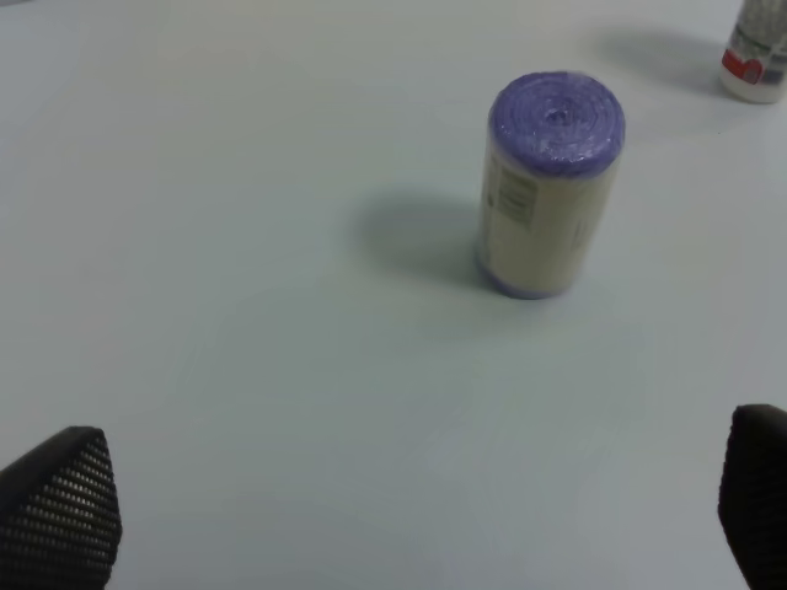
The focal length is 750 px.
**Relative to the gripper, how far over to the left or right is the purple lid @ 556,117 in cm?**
Right by 7.3 cm.

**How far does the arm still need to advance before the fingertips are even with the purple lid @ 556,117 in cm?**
Approx. 25.4 cm.

